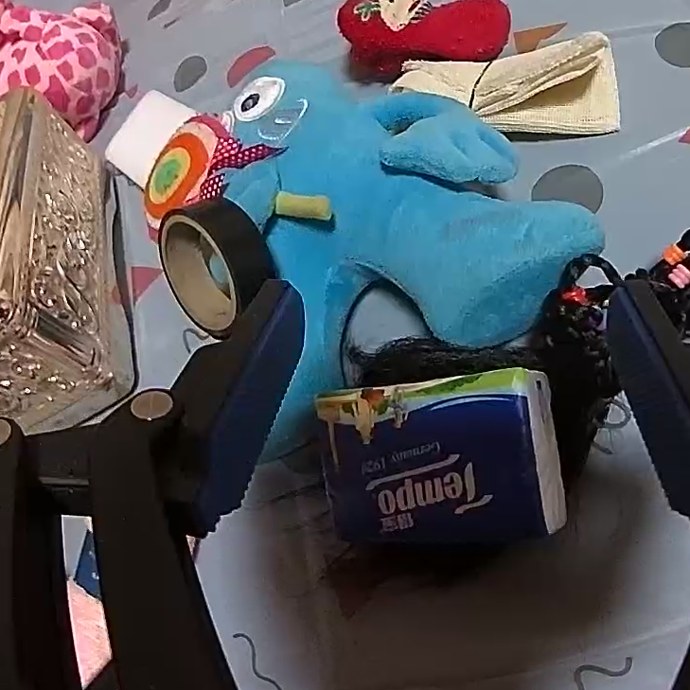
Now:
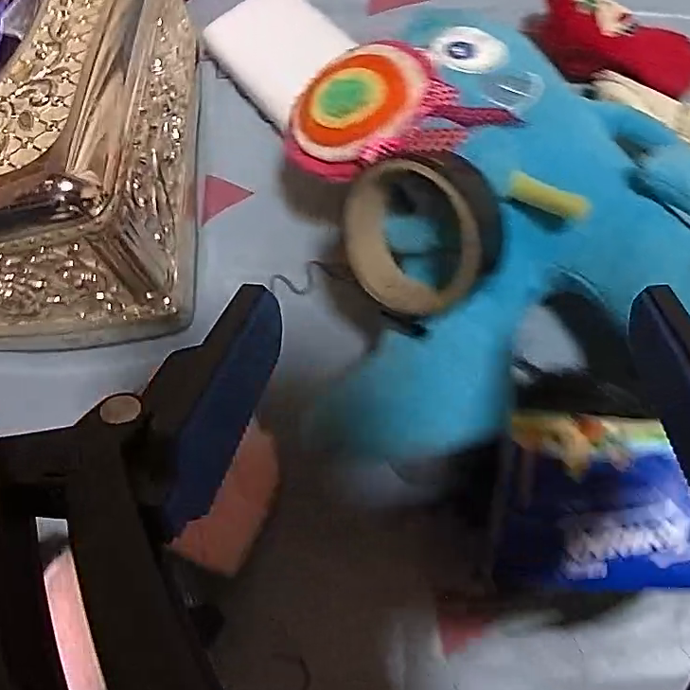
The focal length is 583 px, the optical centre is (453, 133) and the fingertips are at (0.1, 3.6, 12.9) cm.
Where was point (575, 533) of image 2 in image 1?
[382, 492]
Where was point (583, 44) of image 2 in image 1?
[378, 47]
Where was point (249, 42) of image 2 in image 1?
[131, 151]
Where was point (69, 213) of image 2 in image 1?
out of view
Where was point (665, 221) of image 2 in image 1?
[422, 191]
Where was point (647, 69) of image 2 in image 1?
[445, 45]
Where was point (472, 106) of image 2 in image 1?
[246, 149]
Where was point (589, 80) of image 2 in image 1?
[400, 75]
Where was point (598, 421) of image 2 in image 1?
[382, 389]
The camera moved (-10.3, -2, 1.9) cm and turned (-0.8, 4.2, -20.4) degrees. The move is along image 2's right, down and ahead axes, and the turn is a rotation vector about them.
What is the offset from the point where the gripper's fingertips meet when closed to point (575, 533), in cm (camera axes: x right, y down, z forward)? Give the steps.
Same point in image 1: (382, 492)
Lens distortion: too large to triangulate
Depth by eye ~ 13.1 cm
Right of the camera ~ 3.4 cm
Down from the camera ~ 11.1 cm
Offset = (right, down, depth) - fingertips = (3.4, 11.1, 13.1) - (0.1, 3.6, 12.9) = (3.3, 7.5, 0.2) cm
Between the fingers? no
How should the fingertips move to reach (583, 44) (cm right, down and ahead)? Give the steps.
Same point in image 1: (378, 47)
Lens distortion: small
Corrected for the turn = (378, 47) rotated by (0.8, -4.2, 20.4) degrees = (372, 9)
Shift in x = 372 - 583 = -211 px
Pixels from centre = 372 - 453 = -81 px
Depth = (focal length * move right - pixels from centre * move ahead) / shift = (583 * (-10.3) - (-81) * 1.9) / (-211) = (-6004.9 - (-153.9)) / (-211) = -5851 / (-211) = 27.7 cm
Right of the camera = (x - centre x) * depth / focal length = (583 - 453) * 27.7 / 583 = 6.2 cm
Down from the camera = (y - centre y) * depth / focal length = (44 - 133) * 27.7 / 583 = -4.2 cm
Offset = (right, down, depth) - fingertips = (6.2, -4.2, 27.7) - (0.1, 3.6, 12.9) = (6.1, -7.8, 14.8) cm
Between the fingers? no
